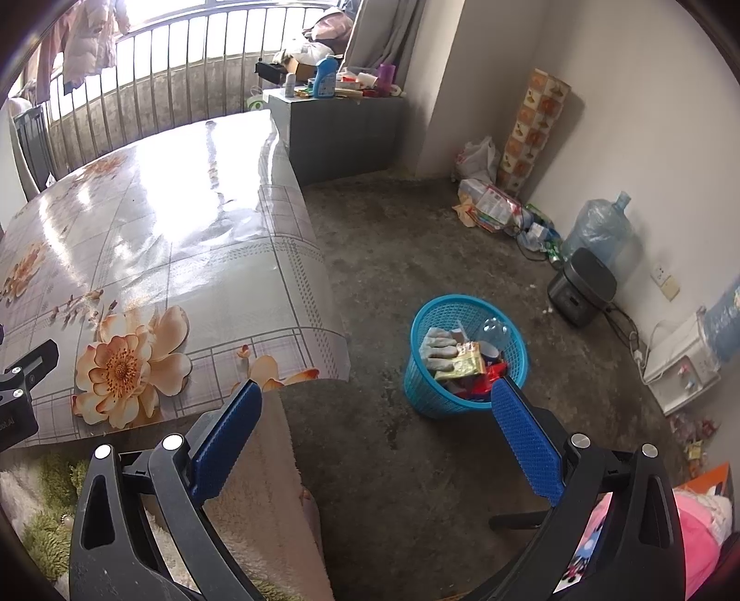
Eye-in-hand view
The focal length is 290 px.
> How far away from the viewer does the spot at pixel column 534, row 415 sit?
8.0 centimetres
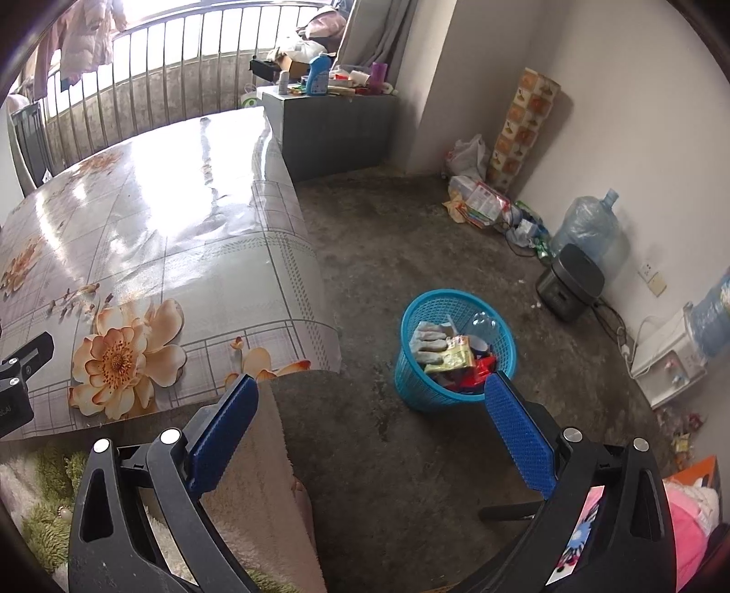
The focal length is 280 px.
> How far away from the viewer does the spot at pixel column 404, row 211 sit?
115.1 centimetres
